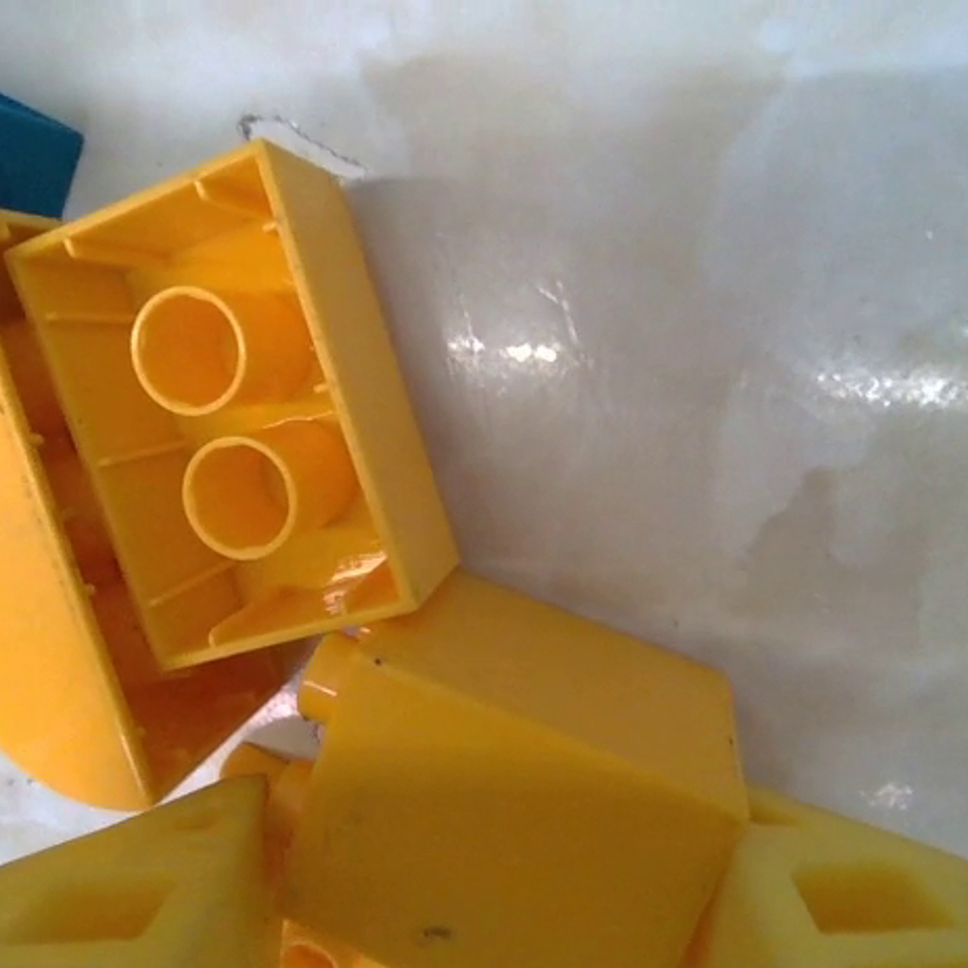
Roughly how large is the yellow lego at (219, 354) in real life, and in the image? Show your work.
Physical size ≈ 4.7 cm
Edges: (160, 187), (319, 632)
Size in the image = √((319 − 160)² + (632 − 187)²) = 473 px
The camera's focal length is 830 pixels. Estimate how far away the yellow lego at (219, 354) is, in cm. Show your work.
Distance = focal length × physical size ÷ size in the image = 830 × 4.7 ÷ 473 = 8.2 cm
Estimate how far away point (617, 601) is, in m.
0.102
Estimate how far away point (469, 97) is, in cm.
9.4
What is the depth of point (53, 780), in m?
0.088
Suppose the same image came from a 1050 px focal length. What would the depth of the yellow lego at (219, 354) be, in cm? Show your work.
Distance = focal length × physical size ÷ size in the image = 1050 × 4.7 ÷ 473 = 10.4 cm
